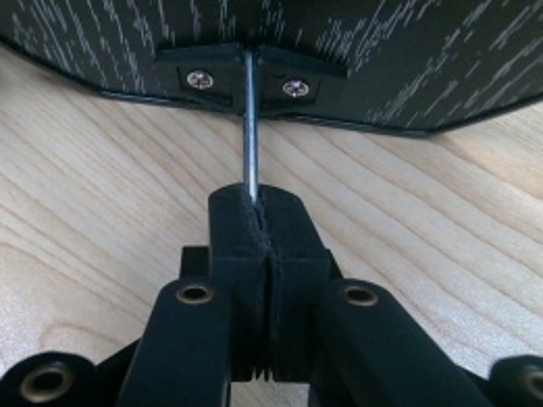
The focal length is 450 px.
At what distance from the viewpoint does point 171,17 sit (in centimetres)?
8.9

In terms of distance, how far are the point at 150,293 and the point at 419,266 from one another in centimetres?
6.7

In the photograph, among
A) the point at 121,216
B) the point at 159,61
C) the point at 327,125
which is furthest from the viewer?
the point at 327,125

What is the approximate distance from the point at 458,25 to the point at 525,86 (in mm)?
28

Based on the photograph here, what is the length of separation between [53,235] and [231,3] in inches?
2.72

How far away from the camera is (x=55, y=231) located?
108 millimetres

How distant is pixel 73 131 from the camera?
125mm

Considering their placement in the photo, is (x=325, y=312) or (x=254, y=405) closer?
(x=325, y=312)

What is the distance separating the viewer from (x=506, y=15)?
0.090 meters

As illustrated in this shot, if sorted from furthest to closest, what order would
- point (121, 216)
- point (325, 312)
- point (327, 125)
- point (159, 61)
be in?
point (327, 125), point (121, 216), point (159, 61), point (325, 312)

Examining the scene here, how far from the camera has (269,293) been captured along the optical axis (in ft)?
0.256

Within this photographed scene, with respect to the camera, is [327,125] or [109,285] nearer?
[109,285]

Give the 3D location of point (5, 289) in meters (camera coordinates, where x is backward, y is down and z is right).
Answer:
(-0.098, 0.020, -0.062)

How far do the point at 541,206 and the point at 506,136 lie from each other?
0.082ft

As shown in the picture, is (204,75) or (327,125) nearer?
(204,75)

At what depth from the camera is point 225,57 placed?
8.9 cm

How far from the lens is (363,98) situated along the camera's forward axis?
0.352ft

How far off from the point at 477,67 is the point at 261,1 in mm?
50

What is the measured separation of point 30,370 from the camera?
0.175ft

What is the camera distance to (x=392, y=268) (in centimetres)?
11.8

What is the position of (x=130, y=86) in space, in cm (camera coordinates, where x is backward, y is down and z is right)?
(-12.6, -3.4, -4.1)

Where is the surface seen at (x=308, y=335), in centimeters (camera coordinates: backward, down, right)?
(-7.6, 2.2, 0.6)
